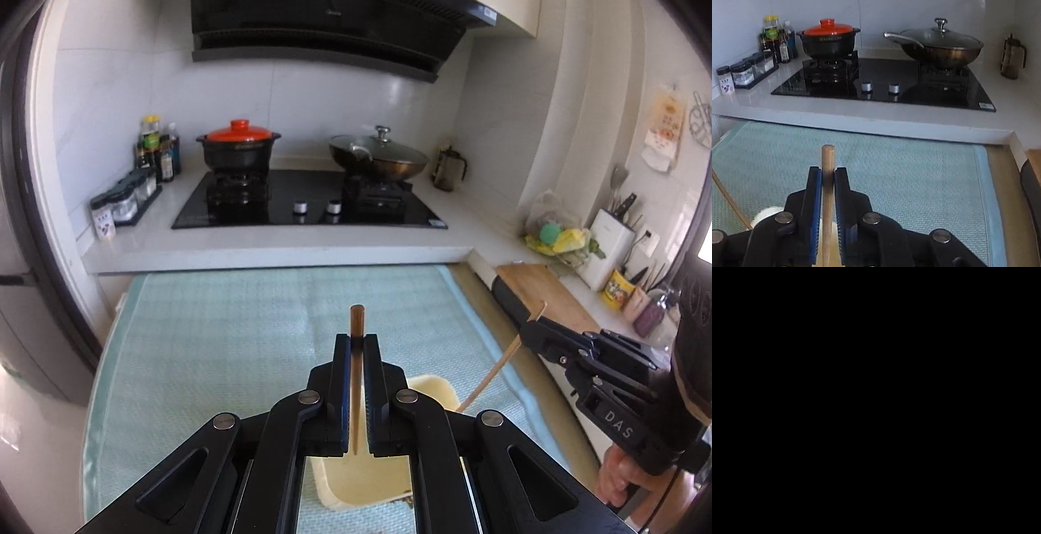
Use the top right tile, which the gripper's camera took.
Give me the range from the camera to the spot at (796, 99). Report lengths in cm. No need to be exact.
69
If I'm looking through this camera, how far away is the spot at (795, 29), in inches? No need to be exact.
41
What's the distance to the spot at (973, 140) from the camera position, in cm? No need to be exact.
59
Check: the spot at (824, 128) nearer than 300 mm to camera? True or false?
false
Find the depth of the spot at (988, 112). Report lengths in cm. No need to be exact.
63
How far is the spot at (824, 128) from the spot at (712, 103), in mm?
467
